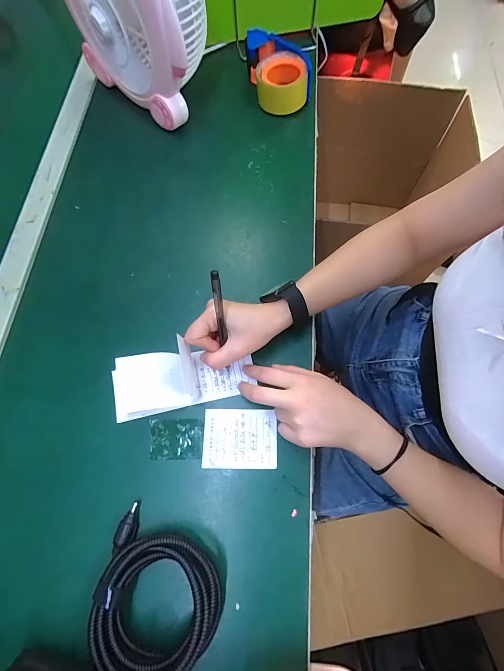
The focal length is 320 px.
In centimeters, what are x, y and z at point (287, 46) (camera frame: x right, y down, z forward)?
(5.8, -47.0, 52.0)

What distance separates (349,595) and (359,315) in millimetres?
571

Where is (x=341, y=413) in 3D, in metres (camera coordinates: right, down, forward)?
(0.095, 0.083, 0.347)

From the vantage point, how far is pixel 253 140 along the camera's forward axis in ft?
1.72

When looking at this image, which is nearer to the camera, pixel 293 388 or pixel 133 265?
pixel 293 388

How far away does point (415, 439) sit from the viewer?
0.43 m

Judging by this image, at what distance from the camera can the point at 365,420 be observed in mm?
348

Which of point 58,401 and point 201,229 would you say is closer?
point 58,401

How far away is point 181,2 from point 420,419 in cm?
61.8

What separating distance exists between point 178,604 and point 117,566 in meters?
0.08

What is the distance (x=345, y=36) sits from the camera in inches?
33.90

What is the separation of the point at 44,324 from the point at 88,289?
71 millimetres

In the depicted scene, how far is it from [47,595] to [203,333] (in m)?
0.30

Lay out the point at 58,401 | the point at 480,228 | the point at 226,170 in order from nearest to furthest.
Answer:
1. the point at 480,228
2. the point at 58,401
3. the point at 226,170

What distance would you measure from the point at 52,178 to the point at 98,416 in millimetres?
377

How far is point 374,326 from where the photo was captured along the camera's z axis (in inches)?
21.09

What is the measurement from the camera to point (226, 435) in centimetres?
38.3

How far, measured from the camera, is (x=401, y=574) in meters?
0.66

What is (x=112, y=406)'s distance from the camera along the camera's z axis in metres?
0.40

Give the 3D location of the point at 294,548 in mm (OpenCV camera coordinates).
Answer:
(45, 225, 346)

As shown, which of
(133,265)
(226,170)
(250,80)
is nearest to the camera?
(133,265)

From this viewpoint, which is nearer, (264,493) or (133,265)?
(264,493)

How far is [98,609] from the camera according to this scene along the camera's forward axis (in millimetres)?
302
